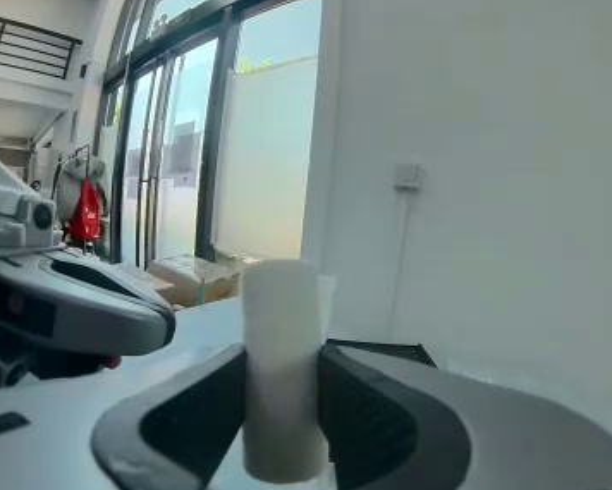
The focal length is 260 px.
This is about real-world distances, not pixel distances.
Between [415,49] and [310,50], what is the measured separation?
0.79 m

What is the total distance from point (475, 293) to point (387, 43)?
940 mm

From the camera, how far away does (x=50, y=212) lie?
13.6cm

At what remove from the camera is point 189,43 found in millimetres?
1755

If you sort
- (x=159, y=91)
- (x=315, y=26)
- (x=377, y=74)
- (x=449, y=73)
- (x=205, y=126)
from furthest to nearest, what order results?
(x=159, y=91)
(x=205, y=126)
(x=315, y=26)
(x=377, y=74)
(x=449, y=73)

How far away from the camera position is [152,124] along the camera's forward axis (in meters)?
2.04

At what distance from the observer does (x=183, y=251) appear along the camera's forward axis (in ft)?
6.43

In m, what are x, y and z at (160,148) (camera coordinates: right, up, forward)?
(-1.296, 0.854, 2.018)

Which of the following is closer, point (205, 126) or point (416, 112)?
point (416, 112)

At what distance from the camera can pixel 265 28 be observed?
1.44 m

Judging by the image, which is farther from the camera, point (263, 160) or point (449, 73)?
point (263, 160)

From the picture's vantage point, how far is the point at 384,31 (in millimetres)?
800

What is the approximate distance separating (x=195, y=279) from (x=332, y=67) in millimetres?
1158

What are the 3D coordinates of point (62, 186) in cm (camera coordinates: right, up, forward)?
(-258.2, 58.5, 205.5)

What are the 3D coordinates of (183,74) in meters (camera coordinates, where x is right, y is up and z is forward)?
(-1.061, 1.482, 1.842)

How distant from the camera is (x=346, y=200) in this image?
942 millimetres

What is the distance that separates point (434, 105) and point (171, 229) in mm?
2049

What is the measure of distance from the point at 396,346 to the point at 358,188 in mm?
561

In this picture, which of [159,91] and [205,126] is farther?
[159,91]

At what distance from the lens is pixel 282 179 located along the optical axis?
1452mm

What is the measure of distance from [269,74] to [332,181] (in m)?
1.03

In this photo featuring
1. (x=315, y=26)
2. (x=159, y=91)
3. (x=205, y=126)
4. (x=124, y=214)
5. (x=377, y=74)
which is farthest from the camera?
(x=124, y=214)

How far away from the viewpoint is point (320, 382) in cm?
10.0
